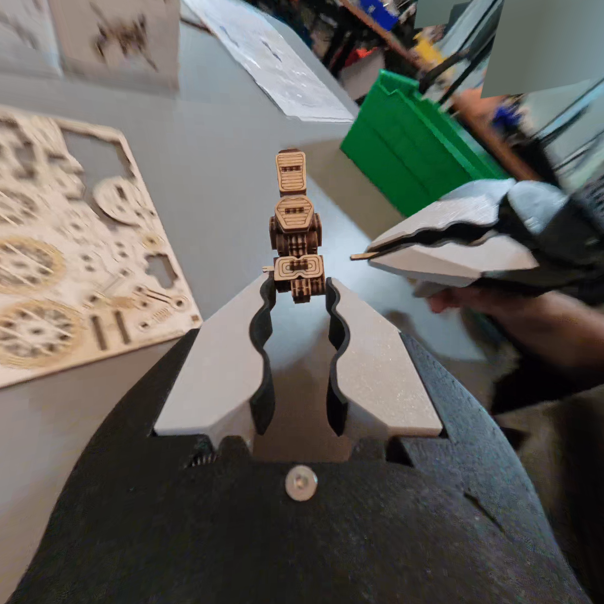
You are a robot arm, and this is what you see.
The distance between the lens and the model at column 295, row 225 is thirteen centimetres.
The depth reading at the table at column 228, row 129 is twenty-eight centimetres.
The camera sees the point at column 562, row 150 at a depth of four hundred sixty-four centimetres.
